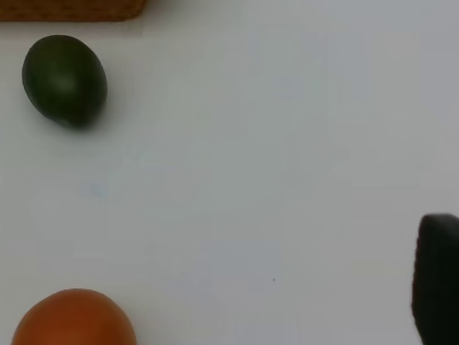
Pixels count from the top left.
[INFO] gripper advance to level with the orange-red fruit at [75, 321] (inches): 7
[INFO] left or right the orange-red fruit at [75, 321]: left
